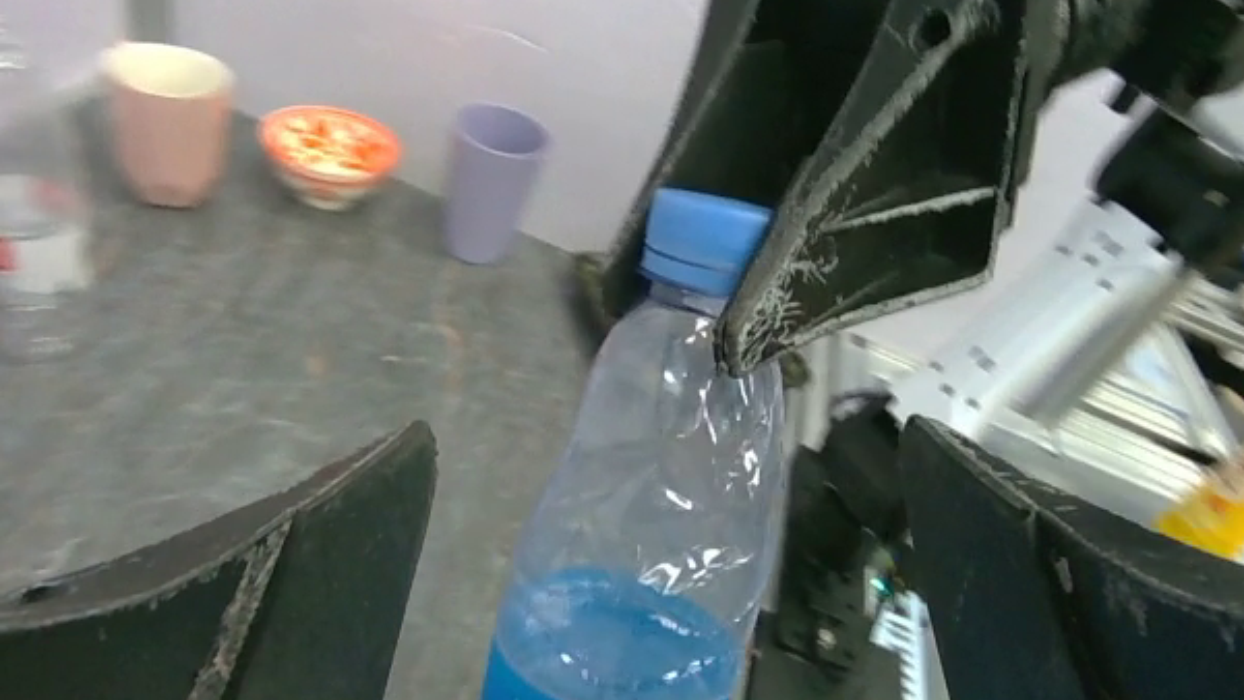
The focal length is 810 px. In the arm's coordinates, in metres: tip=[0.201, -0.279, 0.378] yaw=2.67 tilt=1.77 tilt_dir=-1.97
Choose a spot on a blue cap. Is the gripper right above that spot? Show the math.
Blue cap: at (700, 237)
Going straight down, the gripper lands at: (603, 573)
Offset right in the image ≈ 0.001 m
Offset up in the image ≈ 0.041 m
Image right, in the arm's axes = (cos(yaw), sin(yaw)) = (cos(2.67), sin(2.67)) = (-0.891, 0.454)
Image up, in the arm's axes = (-sin(yaw), cos(yaw)) = (-0.454, -0.891)
Move = offset right × image right + offset up × image up = 0.001 × (-0.891, 0.454) + 0.041 × (-0.454, -0.891) = (-0.020, -0.036) m
Target = tip + move = (0.201, -0.279) + (-0.020, -0.036) = (0.181, -0.315) m
Distance to move = √((-0.020)² + (-0.036)²) = 0.041 m
Lined up (within 0.02 m)? 0.041 ≥ 0.02, so no
